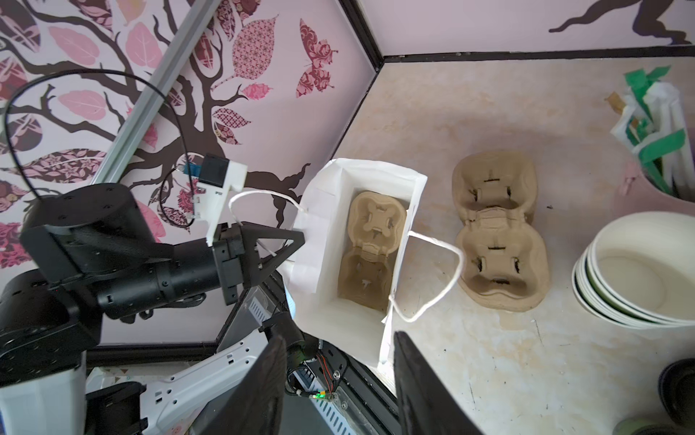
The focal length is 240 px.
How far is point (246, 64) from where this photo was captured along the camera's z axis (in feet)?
1.886

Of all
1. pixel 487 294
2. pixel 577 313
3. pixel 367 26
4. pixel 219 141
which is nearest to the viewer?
pixel 487 294

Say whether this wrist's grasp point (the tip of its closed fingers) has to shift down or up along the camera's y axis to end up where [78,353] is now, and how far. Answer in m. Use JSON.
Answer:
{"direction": "down", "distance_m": 0.073}

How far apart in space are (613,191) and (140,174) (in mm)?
860

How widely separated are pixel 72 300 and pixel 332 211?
26.0 centimetres

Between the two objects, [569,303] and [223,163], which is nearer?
[223,163]

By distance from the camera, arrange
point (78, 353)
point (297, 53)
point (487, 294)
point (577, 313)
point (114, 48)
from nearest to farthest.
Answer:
point (78, 353)
point (487, 294)
point (577, 313)
point (114, 48)
point (297, 53)

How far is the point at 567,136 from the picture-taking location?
44.4cm

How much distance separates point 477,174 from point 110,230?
1.531 ft

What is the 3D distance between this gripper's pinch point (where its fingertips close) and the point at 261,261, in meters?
0.215

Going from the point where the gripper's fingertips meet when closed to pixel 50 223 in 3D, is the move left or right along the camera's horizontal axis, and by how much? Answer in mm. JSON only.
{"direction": "left", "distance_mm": 218}

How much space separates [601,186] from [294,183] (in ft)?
2.255

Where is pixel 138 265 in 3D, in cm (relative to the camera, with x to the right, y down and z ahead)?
(-19.0, 5.0, 23.0)

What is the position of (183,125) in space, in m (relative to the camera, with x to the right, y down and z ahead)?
(-0.339, -0.169, 0.532)

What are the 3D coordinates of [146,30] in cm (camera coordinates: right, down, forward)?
(-34.9, -30.0, 43.9)

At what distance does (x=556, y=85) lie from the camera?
0.486 metres

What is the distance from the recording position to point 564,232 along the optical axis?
0.399 m

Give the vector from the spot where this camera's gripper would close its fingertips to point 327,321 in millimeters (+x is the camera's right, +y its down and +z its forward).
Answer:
(-16, 87, 224)

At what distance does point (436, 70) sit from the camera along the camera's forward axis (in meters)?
0.663

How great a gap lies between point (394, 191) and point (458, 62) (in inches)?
20.26

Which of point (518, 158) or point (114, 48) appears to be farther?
point (114, 48)

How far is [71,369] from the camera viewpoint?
0.743 ft

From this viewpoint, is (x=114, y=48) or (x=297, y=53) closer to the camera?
(x=114, y=48)

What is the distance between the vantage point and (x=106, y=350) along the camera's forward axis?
569 mm

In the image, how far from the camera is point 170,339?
0.667m

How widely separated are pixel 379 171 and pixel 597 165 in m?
0.399

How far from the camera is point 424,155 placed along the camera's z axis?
1.935 ft
